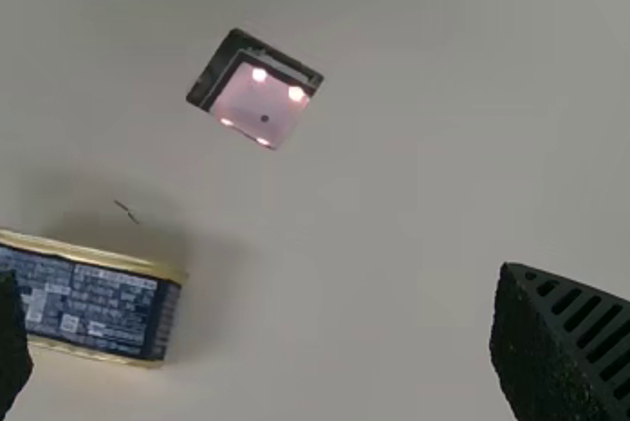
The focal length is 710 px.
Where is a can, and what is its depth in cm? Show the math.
Position in the image: (103, 306)
Opposite edges: (63, 351), (85, 248)
Apparent size = √((85 − 63)² + (351 − 248)²) = 105 px
Actual size ≈ 4.8 cm
Depth = focal length × actual size ÷ apparent size = 710 × 4.8 ÷ 105 = 32.5 cm
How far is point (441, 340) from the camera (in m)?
0.361
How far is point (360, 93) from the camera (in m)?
0.387
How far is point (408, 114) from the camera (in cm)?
38.3
